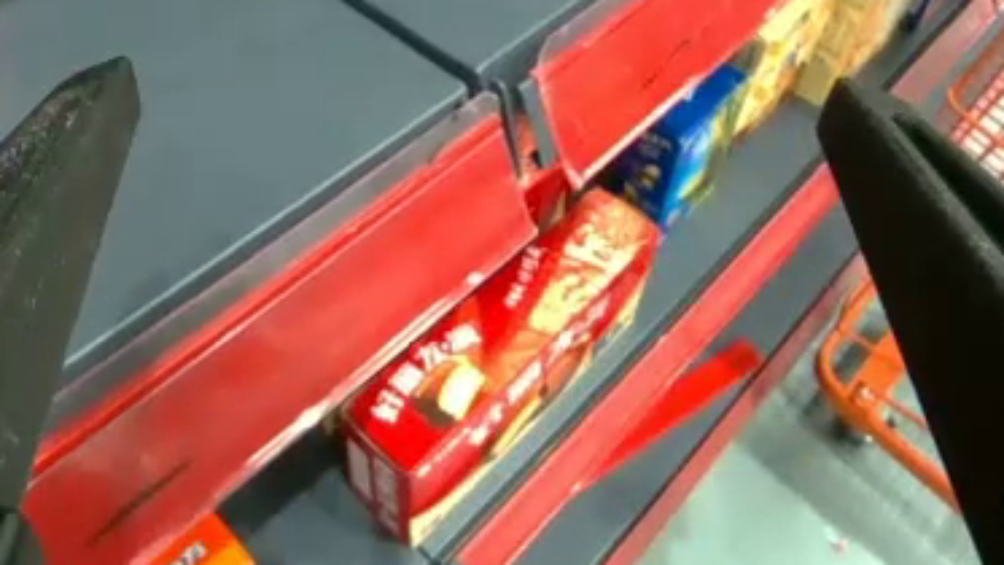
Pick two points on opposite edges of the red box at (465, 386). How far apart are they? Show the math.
Real span ≈ 25.7 cm
Opposite edges: (362, 496), (634, 209)
Span in the image = sqrt((634 - 362)^2 + (496 - 209)^2) = 395 px
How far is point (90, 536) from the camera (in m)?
0.187
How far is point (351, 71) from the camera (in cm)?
25.1
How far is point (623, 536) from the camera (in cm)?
93.3
